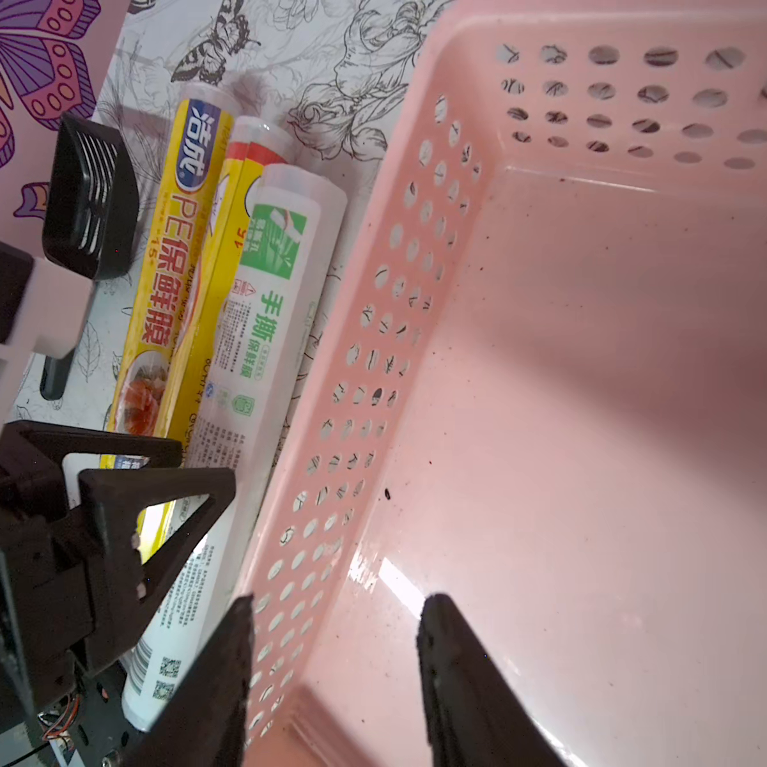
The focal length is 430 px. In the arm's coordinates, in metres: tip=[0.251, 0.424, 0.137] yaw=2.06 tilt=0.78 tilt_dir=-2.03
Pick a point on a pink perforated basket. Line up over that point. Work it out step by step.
Pink perforated basket: at (629, 429)
Where the gripper would land: (475, 528)
Error right in the picture: about 0.063 m
Error up in the picture: about 0.042 m
Picture right, in the arm's axes = (cos(yaw), sin(yaw)) = (cos(2.06), sin(2.06)) = (-0.470, 0.883)
Picture up, in the arm's axes = (-sin(yaw), cos(yaw)) = (-0.883, -0.470)
Move = error right * picture right + error up * picture up = 0.063 * (-0.470, 0.883) + 0.042 * (-0.883, -0.470) = (-0.067, 0.036) m
Goal = tip + move = (0.251, 0.424) + (-0.067, 0.036) = (0.184, 0.460) m
Distance to move = sqrt((-0.067)^2 + 0.036^2) = 0.076 m
Lined up to begin with (within 0.02 m)? 0.076 >= 0.02, so no
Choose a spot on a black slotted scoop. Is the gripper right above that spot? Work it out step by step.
Black slotted scoop: at (92, 193)
Where the gripper would land: (475, 528)
Error right in the picture: about -0.297 m
Error up in the picture: about 0.228 m
Picture right, in the arm's axes = (cos(yaw), sin(yaw)) = (cos(2.06), sin(2.06)) = (-0.470, 0.883)
Picture up, in the arm's axes = (-sin(yaw), cos(yaw)) = (-0.883, -0.470)
Move = error right * picture right + error up * picture up = -0.297 * (-0.470, 0.883) + 0.228 * (-0.883, -0.470) = (-0.062, -0.369) m
Goal = tip + move = (0.251, 0.424) + (-0.062, -0.369) = (0.189, 0.055) m
Distance to move = sqrt((-0.062)^2 + (-0.369)^2) = 0.374 m
Lined up (within 0.02 m)? 0.374 >= 0.02, so no
